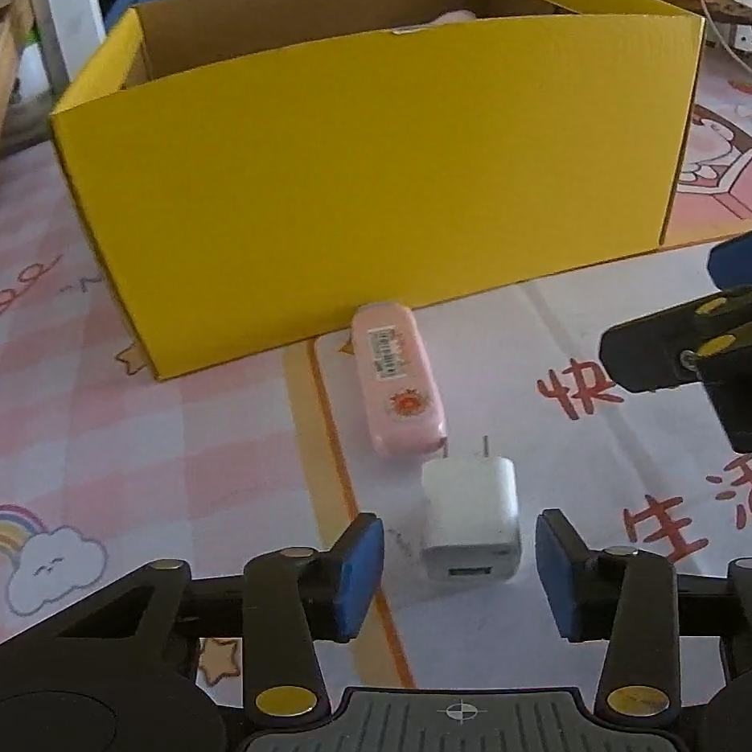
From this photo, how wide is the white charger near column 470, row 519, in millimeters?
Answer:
25 mm, roughly.
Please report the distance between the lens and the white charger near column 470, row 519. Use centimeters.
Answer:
Roughly 15.8 cm.
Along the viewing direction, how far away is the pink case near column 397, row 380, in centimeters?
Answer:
I'd estimate 19.9 cm.
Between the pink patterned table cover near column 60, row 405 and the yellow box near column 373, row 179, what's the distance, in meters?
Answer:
My estimate is 0.164 m.
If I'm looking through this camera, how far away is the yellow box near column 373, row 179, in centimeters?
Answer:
Maybe 19.8 cm.
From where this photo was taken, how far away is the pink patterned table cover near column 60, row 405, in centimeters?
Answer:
Its depth is about 21.5 cm.
